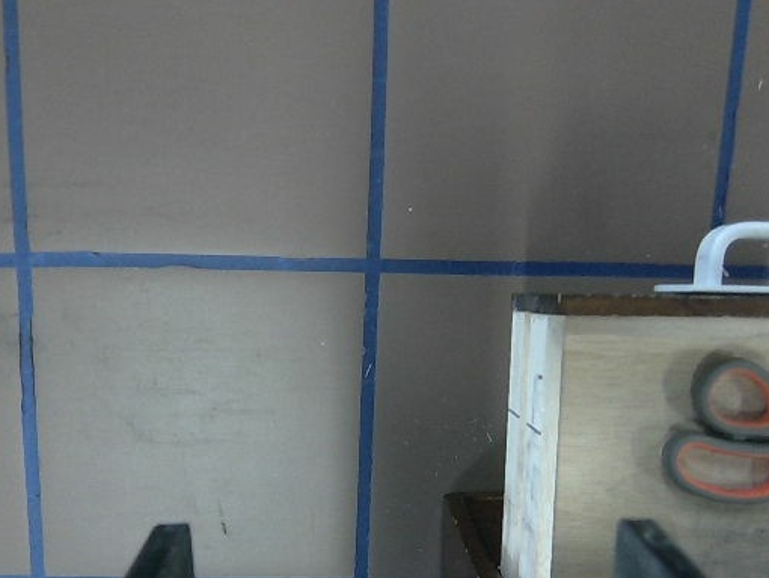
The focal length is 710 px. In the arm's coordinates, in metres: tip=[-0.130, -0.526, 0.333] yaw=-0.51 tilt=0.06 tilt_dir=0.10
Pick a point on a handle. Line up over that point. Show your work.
Handle: pixel (710, 254)
Spot straight below the gripper: (354, 331)
Gap right in the picture ≈ 0.168 m
Gap up in the picture ≈ 0.054 m
Picture right, in the arm's axes = (cos(yaw), sin(yaw)) = (cos(-0.51), sin(-0.51)) = (0.873, -0.488)
Picture up, in the arm's axes = (-sin(yaw), cos(yaw)) = (0.488, 0.873)
Move = gap right · picture right + gap up · picture up = 0.168 · (0.873, -0.488) + 0.054 · (0.488, 0.873) = (0.173, -0.035) m
New position = tip + move = (-0.130, -0.526) + (0.173, -0.035) = (0.043, -0.561) m
Distance to move = √(0.173² + (-0.035)²) = 0.177 m
Lined up before moving (within 0.02 m)? 0.177 ≥ 0.02, so no
